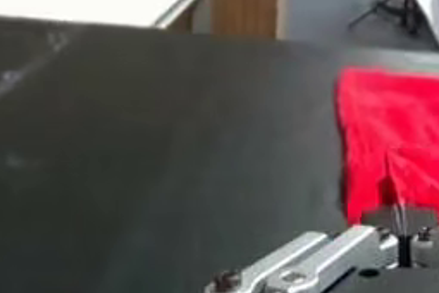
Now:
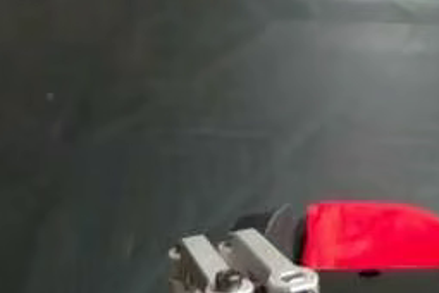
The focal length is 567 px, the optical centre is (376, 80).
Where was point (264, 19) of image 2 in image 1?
[310, 56]
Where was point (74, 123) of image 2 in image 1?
[192, 91]
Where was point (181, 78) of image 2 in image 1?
[256, 78]
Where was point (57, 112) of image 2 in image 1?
[182, 87]
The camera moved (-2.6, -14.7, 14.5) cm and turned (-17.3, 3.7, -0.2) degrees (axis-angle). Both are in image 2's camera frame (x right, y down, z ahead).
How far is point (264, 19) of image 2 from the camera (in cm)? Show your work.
Same point in image 1: (310, 56)
Lens distortion: small
With the camera's turn undone = (310, 56) rotated by (17.3, -3.7, 0.2) degrees = (267, -125)
Parallax in y = -125 − 19 = -144 px
Pixels from centre = -125 − 80 = -205 px
Depth = (focal length × move down − pixels from centre × move ahead) ÷ parallax = (567 × (-14.7) − (-205) × 14.5) ÷ (-144) = (-8334.9 − (-2972.5)) ÷ (-144) = -5362.4 ÷ (-144) = 37.2 cm
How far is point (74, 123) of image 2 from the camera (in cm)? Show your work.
Same point in image 1: (192, 91)
Lens distortion: small
With the camera's turn undone = (192, 91) rotated by (17.3, -3.7, 0.2) degrees = (142, -87)
Parallax in y = -87 − 123 = -210 px
Pixels from centre = -87 − 80 = -167 px
Depth = (focal length × move down − pixels from centre × move ahead) ÷ parallax = (567 × (-14.7) − (-167) × 14.5) ÷ (-210) = (-8334.9 − (-2421.5)) ÷ (-210) = -5913.4 ÷ (-210) = 28.2 cm
